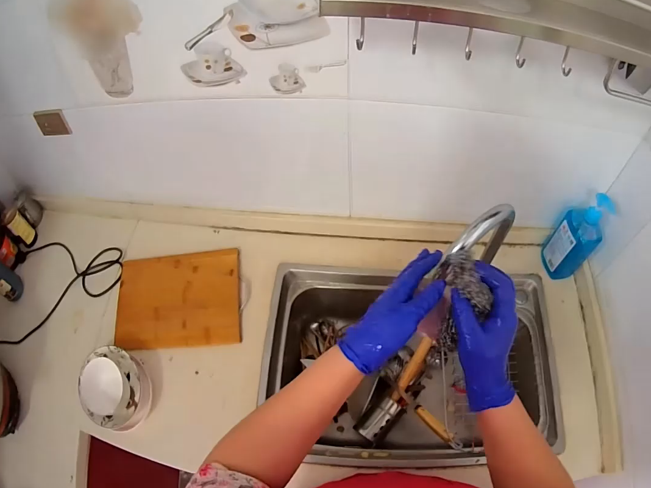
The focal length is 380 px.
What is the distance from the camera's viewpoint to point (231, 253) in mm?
874

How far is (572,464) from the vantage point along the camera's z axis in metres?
0.536

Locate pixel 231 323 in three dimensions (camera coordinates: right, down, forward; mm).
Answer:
(-210, 173, 792)

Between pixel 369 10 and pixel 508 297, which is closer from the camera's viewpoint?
pixel 369 10

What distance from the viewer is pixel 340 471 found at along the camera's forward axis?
0.621m

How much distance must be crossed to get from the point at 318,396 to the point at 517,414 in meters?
0.216

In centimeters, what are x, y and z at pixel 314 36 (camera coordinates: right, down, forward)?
(-2.8, -30.1, 49.5)

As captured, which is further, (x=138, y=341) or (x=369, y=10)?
(x=138, y=341)

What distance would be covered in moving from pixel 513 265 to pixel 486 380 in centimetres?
61.4

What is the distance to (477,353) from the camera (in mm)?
359

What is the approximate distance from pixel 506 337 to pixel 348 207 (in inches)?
20.86

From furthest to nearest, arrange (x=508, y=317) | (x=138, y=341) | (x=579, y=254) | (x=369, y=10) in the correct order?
(x=138, y=341)
(x=579, y=254)
(x=508, y=317)
(x=369, y=10)

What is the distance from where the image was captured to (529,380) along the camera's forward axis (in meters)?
0.697

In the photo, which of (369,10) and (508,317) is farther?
(508,317)

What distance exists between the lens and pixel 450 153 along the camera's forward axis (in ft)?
2.150

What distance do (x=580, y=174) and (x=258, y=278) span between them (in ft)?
2.421

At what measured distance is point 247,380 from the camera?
0.733 m

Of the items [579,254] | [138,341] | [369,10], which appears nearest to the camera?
[369,10]

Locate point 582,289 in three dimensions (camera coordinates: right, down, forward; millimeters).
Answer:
(594, 122, 730)

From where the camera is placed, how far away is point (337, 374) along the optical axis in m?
0.356

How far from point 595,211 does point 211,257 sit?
2.819ft

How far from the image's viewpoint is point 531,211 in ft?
2.503

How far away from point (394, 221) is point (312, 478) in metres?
0.589
